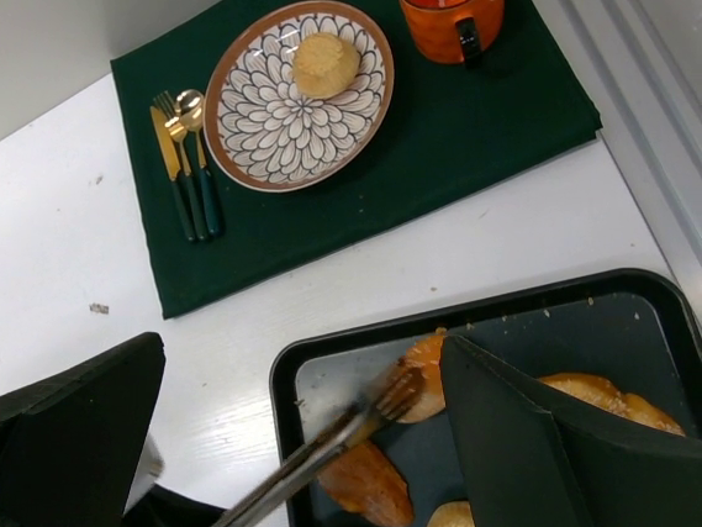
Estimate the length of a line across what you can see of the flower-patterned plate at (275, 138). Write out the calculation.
Physical span ≈ 20.4 cm
Edges: (221, 166), (376, 24)
Span in pixels = √((376 - 221)² + (166 - 24)²) = 210 px
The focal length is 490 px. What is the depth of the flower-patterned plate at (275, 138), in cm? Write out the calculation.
Depth = focal length · physical span / span in pixels = 490 · 20.4 / 210 = 47.6 cm
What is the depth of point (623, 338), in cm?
37.6
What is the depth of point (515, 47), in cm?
43.7
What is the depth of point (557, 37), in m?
0.43
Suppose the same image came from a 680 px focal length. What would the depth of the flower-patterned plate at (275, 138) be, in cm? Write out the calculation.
Depth = focal length · physical span / span in pixels = 680 · 20.4 / 210 = 66.1 cm
